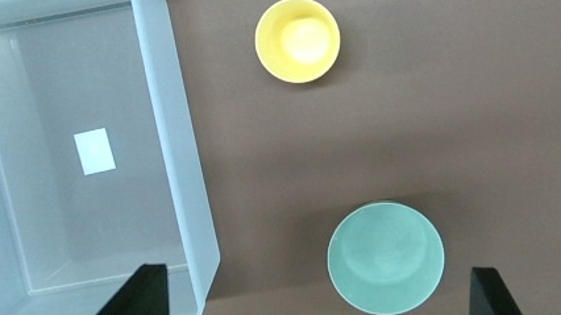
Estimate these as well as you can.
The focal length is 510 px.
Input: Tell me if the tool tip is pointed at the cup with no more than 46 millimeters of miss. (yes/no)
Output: no
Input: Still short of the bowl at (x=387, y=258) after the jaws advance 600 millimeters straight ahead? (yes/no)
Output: no
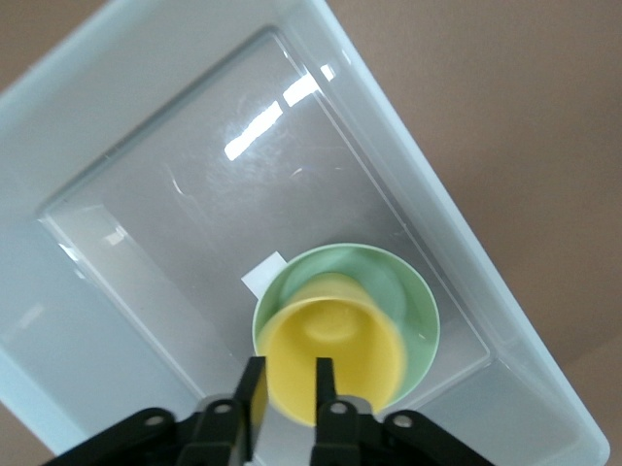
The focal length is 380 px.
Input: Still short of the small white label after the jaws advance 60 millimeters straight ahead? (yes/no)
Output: yes
